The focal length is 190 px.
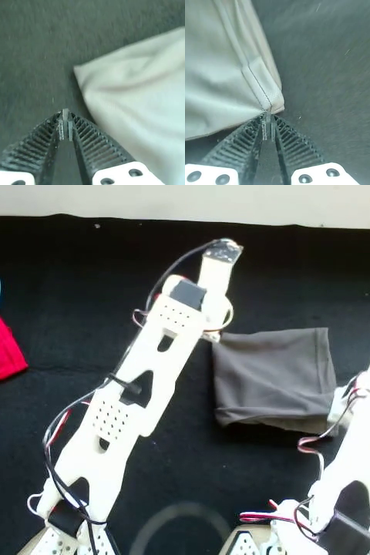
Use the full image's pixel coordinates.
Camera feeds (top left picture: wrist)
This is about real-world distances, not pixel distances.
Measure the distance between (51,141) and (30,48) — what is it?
83mm

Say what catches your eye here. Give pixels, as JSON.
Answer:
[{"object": "grey shirt", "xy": [154, 105]}]

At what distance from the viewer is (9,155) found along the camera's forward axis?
3.36 inches

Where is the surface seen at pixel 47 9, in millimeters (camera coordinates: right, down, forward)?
(-35, -64, 144)

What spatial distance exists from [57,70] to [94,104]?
4.1 cm

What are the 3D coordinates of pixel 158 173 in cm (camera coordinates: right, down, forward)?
(5.9, 7.3, 17.5)

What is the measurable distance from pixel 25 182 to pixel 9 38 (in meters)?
0.115

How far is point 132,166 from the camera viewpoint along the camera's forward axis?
83mm

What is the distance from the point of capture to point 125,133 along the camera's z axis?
0.162 metres

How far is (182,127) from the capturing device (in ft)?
0.566

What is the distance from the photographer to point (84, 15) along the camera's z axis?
149 mm

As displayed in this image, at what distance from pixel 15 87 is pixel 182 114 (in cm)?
14.6

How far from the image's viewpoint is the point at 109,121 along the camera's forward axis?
0.157m

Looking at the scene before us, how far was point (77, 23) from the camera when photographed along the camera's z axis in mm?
149

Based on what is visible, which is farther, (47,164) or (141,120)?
(141,120)

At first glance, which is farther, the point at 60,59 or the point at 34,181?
the point at 60,59

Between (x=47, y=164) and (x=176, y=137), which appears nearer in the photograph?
(x=47, y=164)

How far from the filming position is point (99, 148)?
0.095 metres
